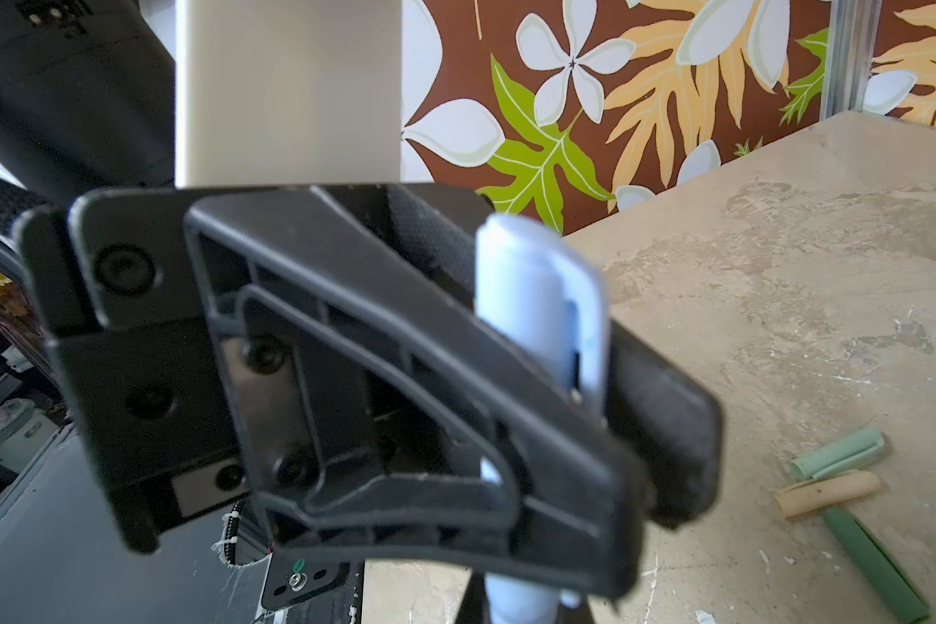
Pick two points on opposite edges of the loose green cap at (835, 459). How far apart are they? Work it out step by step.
True size ≈ 6.0 cm
Edges: (796, 477), (885, 438)
Apparent size = √((885 - 796)² + (477 - 438)²) = 97 px
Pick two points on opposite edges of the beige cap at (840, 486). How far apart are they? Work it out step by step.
True size ≈ 5.9 cm
Edges: (778, 506), (877, 476)
Apparent size = √((877 - 778)² + (506 - 476)²) = 103 px
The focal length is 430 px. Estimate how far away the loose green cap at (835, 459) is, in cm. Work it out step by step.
Distance = focal length × true size / apparent size = 430 × 6.0 / 97 = 26.6 cm
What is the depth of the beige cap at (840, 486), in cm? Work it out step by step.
Distance = focal length × true size / apparent size = 430 × 5.9 / 103 = 24.6 cm
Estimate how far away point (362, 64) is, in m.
0.10
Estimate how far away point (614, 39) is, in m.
0.53
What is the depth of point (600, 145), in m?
0.60
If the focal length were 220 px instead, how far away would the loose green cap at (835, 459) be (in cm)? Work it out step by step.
Distance = focal length × true size / apparent size = 220 × 6.0 / 97 = 13.6 cm
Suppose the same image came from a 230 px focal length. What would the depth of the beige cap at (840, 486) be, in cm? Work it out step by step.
Distance = focal length × true size / apparent size = 230 × 5.9 / 103 = 13.2 cm
